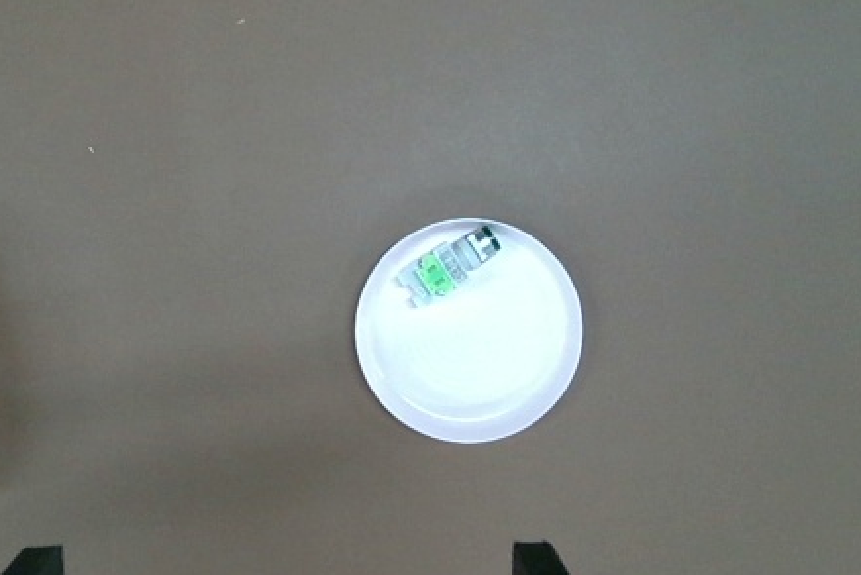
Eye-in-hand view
Camera-to-white plate range, in mm?
Answer:
635
would the white plate be more than 380mm across
Answer:
no
